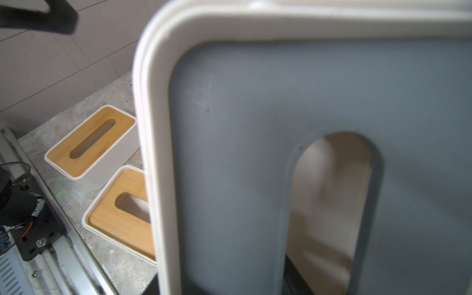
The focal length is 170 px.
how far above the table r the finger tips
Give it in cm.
25 cm

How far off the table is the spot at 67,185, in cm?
0 cm

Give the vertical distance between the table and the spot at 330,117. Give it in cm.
32 cm

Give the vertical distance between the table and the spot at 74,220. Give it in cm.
0 cm

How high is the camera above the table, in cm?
36 cm

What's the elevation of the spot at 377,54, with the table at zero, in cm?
33 cm

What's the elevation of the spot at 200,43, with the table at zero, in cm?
34 cm

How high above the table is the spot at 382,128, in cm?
32 cm

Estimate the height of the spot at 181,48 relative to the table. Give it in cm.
34 cm

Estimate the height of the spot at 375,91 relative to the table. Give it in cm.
32 cm

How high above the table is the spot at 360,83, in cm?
33 cm

